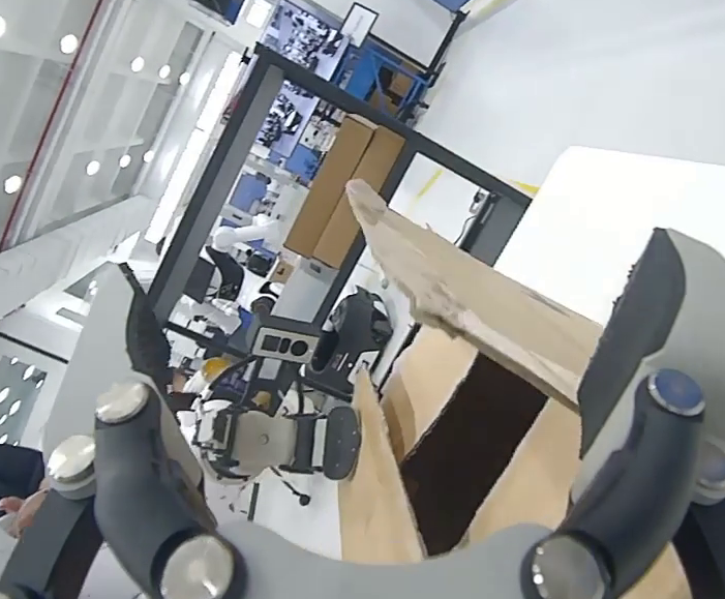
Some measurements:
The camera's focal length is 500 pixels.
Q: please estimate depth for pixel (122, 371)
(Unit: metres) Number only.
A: 0.094
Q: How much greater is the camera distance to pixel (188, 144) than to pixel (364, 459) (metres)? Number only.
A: 5.061
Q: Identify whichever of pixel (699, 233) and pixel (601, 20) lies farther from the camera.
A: pixel (601, 20)
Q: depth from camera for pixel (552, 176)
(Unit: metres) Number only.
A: 0.684
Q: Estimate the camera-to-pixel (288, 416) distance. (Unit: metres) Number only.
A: 0.452
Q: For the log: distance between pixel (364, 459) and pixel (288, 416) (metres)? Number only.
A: 0.078
